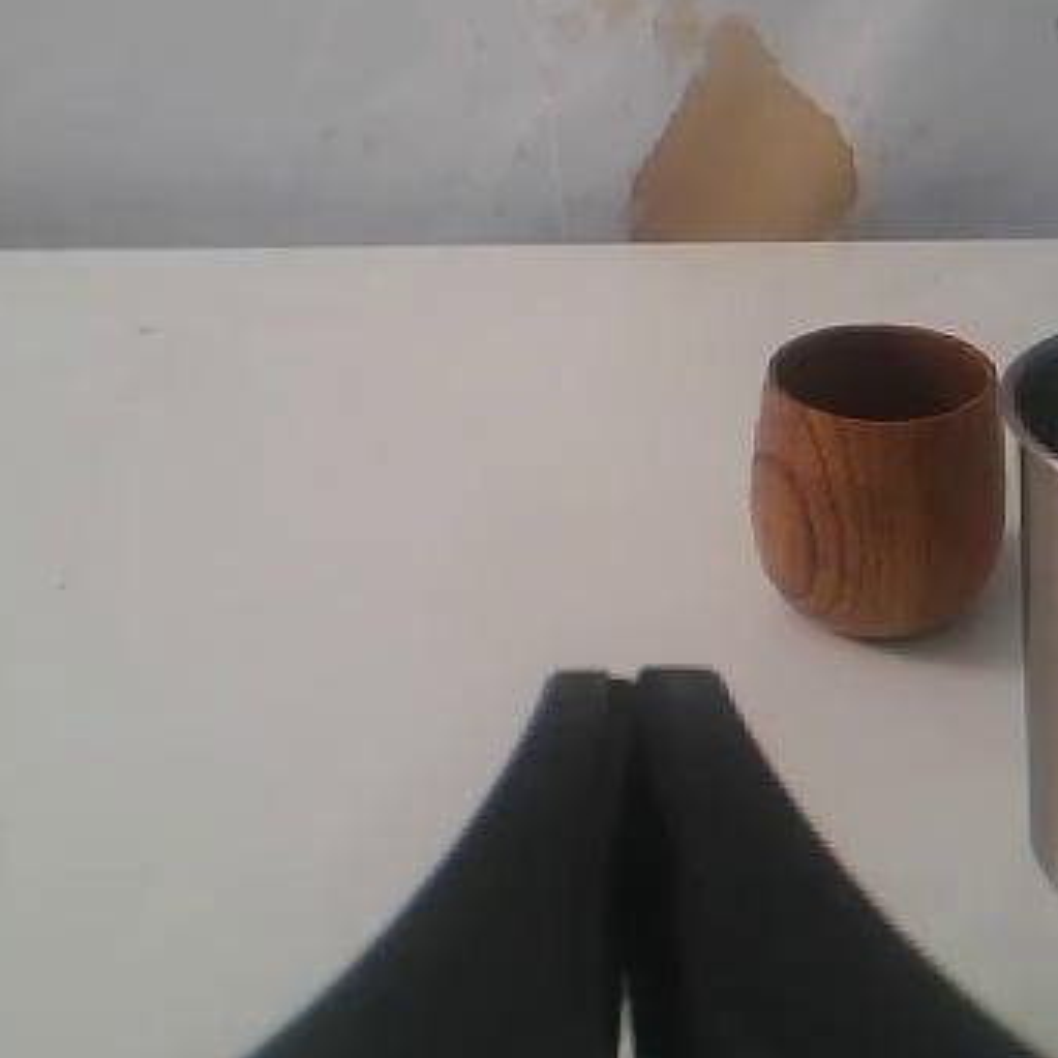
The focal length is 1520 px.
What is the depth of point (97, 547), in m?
0.502
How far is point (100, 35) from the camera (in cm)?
72.1
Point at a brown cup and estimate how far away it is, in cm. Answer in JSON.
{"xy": [876, 479], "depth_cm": 40.6}
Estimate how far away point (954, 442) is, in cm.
40.5
